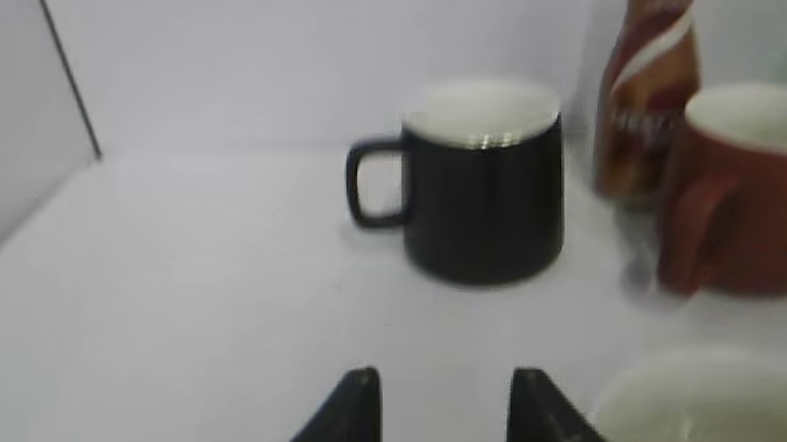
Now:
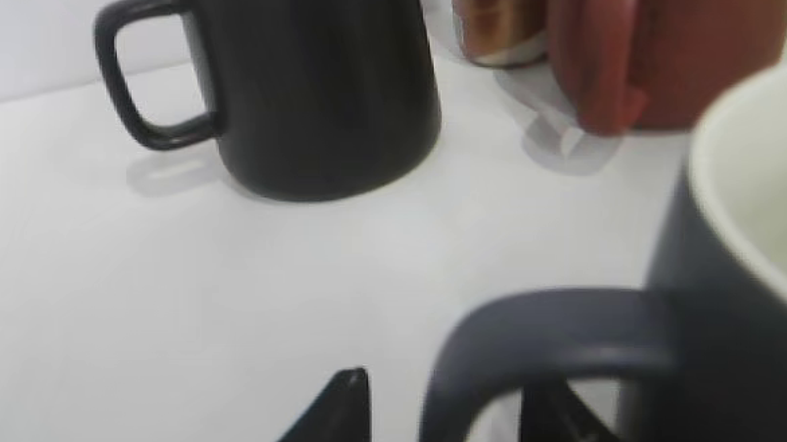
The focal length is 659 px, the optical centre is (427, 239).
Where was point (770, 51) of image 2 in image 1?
out of view
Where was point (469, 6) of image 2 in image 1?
[604, 161]
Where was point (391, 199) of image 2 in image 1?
[512, 298]
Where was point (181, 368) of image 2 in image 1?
hidden
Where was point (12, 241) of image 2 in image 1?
[261, 265]
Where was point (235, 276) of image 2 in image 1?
[399, 328]
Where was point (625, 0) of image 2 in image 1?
[703, 211]
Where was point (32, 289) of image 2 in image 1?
[273, 304]
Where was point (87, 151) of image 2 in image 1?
[312, 205]
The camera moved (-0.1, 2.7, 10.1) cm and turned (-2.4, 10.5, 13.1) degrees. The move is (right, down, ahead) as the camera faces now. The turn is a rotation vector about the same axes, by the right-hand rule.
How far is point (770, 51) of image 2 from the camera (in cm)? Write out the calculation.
Same point in image 1: out of view, so can't triangulate
Depth ≈ 23.8 cm
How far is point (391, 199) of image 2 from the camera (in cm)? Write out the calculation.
Same point in image 1: (512, 298)
Lens distortion: small
Without the rotation = (512, 298) rotated by (2.4, -10.5, -13.1) degrees = (400, 263)
Disparity in y = 263 − 199 = 64 px
Pixels from centre = 263 − 239 = 24 px
Depth = (focal length × move down − pixels from centre × move ahead) ÷ disparity = (659 × 2.7 − 24 × 10.1) ÷ 64 = (1779.3 − 242.4) ÷ 64 = 1536.9 ÷ 64 = 24.0 cm
